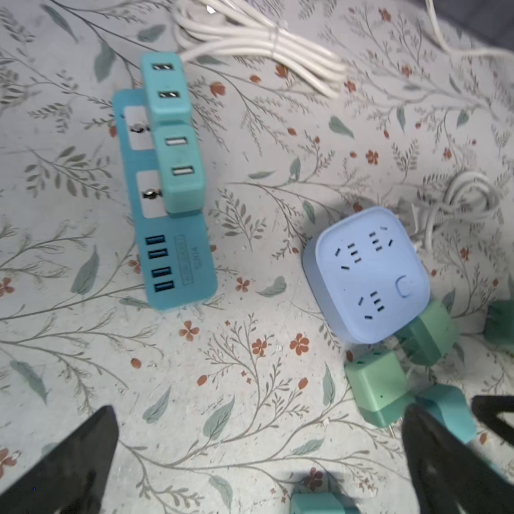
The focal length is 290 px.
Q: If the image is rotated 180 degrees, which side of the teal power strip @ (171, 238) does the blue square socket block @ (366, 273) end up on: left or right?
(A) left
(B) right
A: (A) left
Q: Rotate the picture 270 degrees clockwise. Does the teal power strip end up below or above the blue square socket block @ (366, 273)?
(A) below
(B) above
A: (A) below
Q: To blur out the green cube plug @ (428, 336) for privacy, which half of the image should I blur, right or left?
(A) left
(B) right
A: (B) right
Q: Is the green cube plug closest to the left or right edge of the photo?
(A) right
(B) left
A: (A) right
